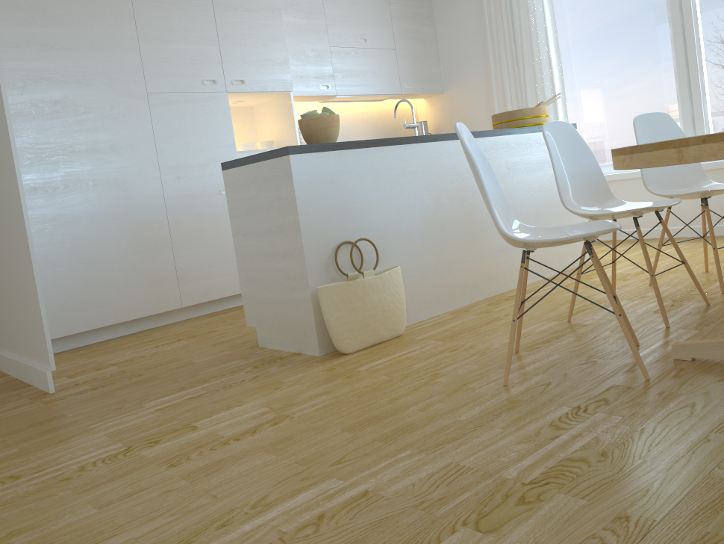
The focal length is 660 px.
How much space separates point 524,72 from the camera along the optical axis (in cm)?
571

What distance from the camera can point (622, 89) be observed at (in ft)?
17.3

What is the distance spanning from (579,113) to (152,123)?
351 cm

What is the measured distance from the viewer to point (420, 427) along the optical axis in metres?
1.97

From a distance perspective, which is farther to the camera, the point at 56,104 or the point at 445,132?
the point at 445,132

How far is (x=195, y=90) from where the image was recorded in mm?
4540

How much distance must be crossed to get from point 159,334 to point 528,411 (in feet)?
9.25

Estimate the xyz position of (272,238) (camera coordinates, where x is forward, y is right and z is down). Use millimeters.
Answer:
(3111, -420, -157)

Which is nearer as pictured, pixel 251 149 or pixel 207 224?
pixel 207 224

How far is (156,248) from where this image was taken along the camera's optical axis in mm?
4369

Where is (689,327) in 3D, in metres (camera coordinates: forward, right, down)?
(2.59, 1.28, 0.22)

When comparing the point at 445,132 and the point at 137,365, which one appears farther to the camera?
the point at 445,132

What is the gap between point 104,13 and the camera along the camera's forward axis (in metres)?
4.12

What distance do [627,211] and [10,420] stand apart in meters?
2.63

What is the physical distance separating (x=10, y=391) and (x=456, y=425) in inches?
91.7

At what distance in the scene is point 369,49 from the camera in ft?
19.3

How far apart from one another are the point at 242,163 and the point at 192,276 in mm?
1580

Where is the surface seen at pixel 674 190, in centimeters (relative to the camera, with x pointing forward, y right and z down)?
(343, 163, -42)

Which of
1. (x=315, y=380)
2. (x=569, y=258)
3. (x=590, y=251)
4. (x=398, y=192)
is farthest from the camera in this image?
(x=569, y=258)

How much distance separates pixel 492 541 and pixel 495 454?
40cm

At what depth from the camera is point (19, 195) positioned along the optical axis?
2.95 m

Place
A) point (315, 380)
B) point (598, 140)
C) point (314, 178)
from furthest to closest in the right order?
point (598, 140) > point (314, 178) > point (315, 380)

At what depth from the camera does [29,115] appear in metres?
3.85
